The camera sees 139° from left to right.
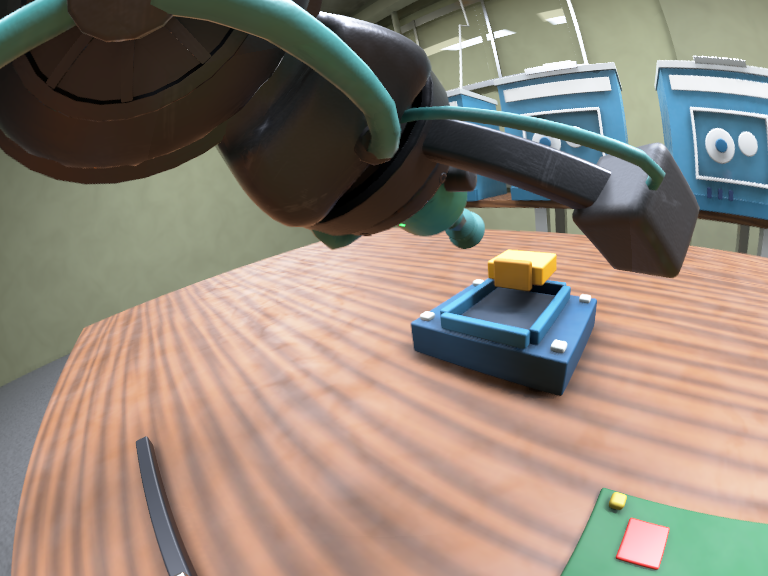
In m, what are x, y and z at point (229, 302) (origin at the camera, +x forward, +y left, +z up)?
(0.488, 0.259, -0.024)

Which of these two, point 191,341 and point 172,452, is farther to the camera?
point 191,341

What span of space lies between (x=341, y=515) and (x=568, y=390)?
0.523ft

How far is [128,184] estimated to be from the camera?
9.046 feet

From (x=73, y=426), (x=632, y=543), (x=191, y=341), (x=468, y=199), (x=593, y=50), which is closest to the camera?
(x=632, y=543)

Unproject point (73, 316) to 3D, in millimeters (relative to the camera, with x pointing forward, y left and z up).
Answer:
(2434, 3655, -335)

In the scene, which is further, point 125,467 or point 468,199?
point 468,199

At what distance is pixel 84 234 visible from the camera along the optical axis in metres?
2.45

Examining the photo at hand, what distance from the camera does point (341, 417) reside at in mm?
198

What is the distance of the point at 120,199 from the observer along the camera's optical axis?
2720 mm

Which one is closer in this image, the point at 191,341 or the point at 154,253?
the point at 191,341

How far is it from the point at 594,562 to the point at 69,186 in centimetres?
444.9

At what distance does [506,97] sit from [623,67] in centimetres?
166.9

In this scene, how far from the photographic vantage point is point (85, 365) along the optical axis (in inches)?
12.17

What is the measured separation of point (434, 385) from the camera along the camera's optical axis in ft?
0.71

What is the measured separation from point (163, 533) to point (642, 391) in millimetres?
294

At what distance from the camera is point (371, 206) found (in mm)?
81

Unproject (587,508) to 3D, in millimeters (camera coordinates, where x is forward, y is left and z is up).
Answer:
(99, -93, -101)

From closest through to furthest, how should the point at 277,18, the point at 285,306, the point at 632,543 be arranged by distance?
the point at 277,18, the point at 632,543, the point at 285,306

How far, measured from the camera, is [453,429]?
0.566 feet

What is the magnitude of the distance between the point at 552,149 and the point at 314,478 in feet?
0.59

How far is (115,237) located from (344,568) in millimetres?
4175

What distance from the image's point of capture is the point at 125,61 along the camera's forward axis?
0.02 meters
